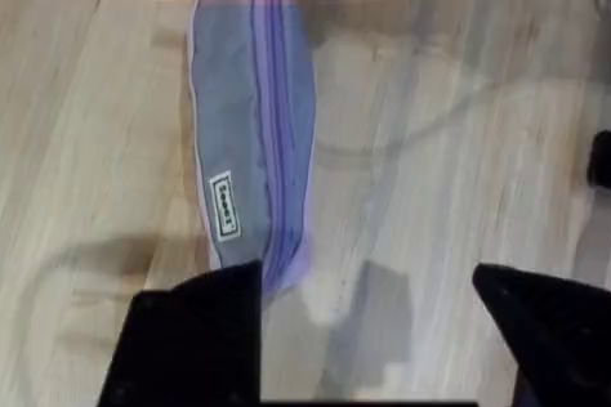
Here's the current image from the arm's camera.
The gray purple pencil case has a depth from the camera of 267 mm.
